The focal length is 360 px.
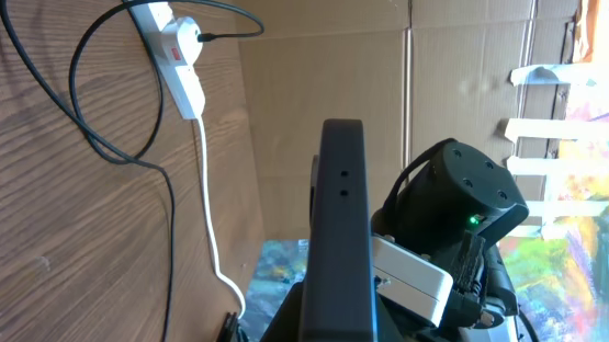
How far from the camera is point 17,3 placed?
0.289 metres

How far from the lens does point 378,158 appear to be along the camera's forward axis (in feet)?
3.357

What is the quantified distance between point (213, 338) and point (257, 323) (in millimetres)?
632

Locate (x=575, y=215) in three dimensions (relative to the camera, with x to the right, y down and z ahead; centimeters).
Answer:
(82.0, 13.4, 103.8)

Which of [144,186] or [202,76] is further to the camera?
[202,76]

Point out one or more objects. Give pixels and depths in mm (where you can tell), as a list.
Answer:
- socket (175, 46): 472 mm
- phone (340, 239)

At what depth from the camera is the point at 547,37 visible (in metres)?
0.873

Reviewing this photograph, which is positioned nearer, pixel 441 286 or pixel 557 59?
pixel 441 286

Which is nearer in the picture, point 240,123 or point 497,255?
point 497,255

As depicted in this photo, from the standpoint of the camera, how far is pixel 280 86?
3.177 feet

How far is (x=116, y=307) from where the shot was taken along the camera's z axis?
1.261 feet

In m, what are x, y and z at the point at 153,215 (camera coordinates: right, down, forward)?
(-0.197, 0.058, 0.469)

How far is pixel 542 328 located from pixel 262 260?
98.5 centimetres

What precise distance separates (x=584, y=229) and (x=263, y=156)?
100.0 cm

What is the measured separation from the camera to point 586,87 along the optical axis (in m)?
0.910

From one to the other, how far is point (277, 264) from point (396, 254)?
41.17 inches

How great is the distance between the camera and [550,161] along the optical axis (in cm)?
98.5

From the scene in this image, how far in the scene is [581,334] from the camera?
46.15 inches
